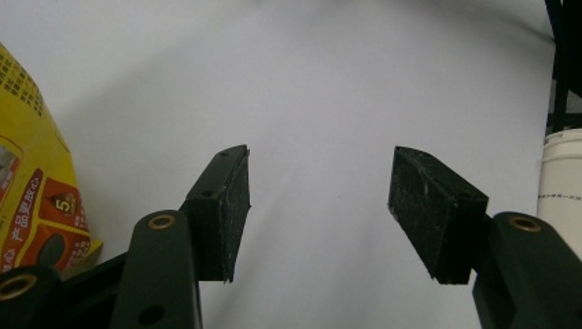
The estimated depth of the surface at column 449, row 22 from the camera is 11.2 inches.
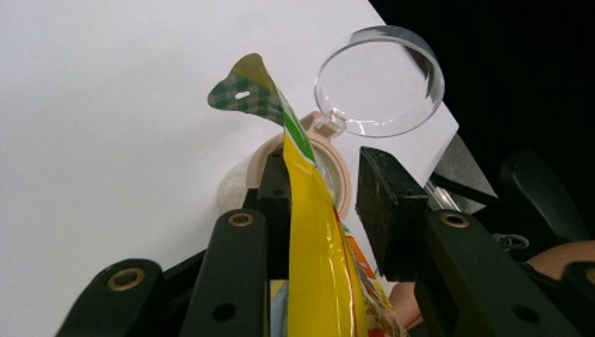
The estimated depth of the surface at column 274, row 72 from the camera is 13.4 inches.
